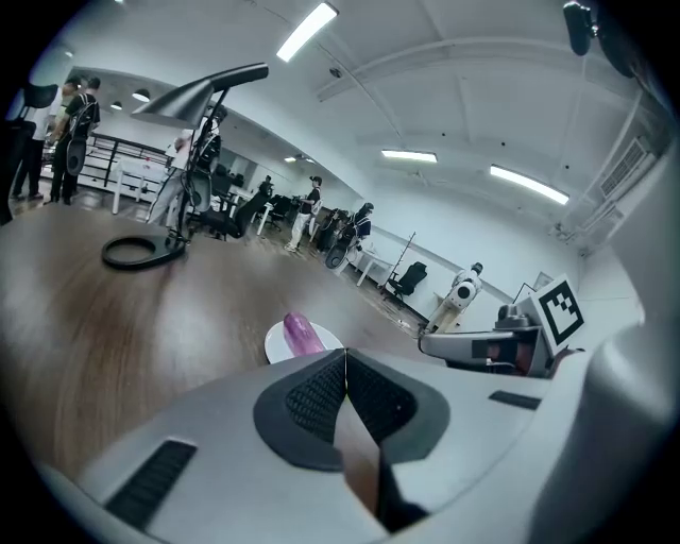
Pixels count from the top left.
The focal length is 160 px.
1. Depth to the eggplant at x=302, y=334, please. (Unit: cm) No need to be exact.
25
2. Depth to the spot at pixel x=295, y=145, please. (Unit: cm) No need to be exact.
299
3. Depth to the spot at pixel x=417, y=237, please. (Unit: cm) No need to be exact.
365
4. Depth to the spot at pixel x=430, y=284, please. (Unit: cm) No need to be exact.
334
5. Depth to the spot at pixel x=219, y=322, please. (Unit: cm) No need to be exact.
22
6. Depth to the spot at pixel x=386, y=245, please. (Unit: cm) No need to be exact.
409
